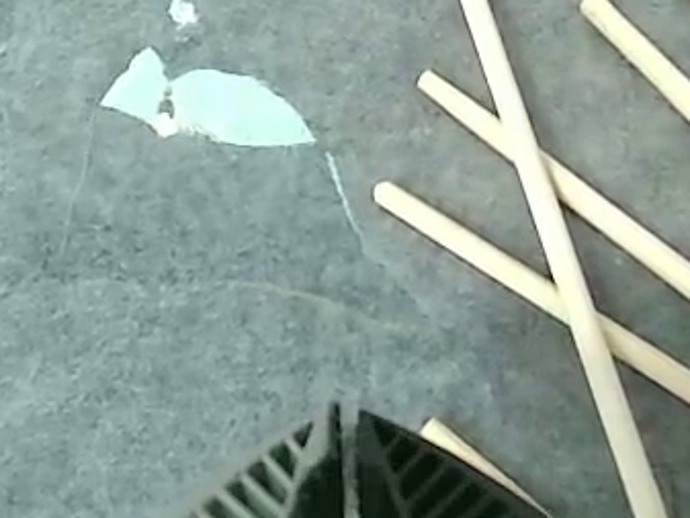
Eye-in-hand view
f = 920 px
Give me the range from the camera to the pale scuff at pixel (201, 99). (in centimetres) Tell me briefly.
The distance from the camera to the pale scuff at pixel (201, 99) is 20.3 cm.
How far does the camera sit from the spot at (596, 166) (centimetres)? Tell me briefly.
The spot at (596, 166) is at a depth of 17.6 cm.
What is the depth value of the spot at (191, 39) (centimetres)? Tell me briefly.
From the viewpoint of this photo, the spot at (191, 39) is 20.8 cm away.
